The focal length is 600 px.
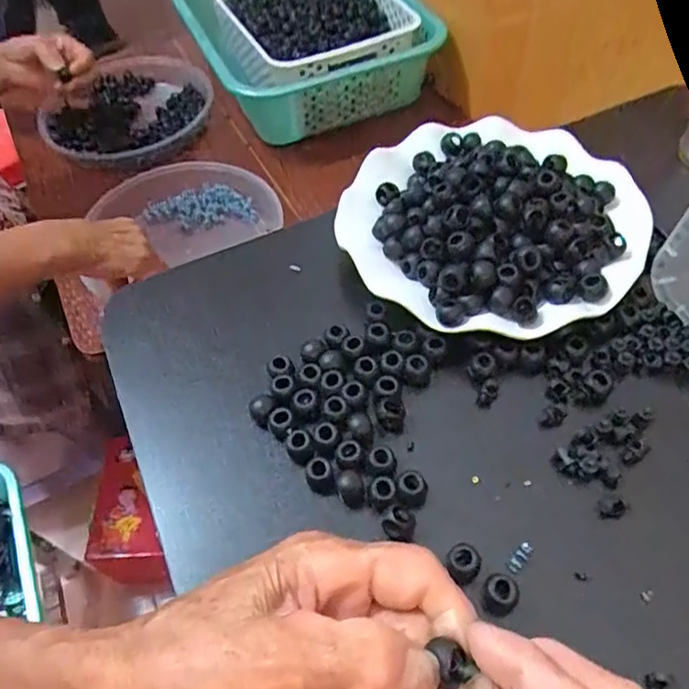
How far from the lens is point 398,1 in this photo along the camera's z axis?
0.72 m

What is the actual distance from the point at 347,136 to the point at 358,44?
13.1cm

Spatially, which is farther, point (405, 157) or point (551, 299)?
point (405, 157)

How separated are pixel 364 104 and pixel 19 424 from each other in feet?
2.13

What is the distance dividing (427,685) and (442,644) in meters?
0.01

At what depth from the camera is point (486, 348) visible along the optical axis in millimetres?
324

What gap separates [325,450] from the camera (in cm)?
29.7

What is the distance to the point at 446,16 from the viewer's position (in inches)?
28.09

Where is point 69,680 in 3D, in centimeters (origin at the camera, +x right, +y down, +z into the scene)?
(-10.0, 12.3, 21.7)

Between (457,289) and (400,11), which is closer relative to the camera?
(457,289)

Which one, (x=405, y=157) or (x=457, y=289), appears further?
(x=405, y=157)

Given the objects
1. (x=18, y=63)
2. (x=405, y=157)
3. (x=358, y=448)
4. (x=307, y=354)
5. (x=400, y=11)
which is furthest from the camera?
(x=18, y=63)

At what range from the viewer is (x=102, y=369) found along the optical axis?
32.35 inches

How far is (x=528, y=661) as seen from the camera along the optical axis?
181 mm

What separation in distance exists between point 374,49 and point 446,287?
0.48 meters

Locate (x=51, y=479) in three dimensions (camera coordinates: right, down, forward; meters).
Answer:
(-0.524, 0.242, 1.067)

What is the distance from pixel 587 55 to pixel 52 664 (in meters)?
0.76

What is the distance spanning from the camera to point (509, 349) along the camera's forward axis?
32.4 cm

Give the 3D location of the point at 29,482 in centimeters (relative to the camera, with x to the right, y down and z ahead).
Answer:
(-56.4, 24.7, 106.7)

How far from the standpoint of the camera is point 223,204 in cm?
70.7

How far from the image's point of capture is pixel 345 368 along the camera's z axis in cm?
32.2

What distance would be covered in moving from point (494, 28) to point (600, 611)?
0.63 meters

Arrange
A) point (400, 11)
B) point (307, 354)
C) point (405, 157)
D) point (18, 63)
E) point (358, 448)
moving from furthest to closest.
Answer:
point (18, 63)
point (400, 11)
point (405, 157)
point (307, 354)
point (358, 448)
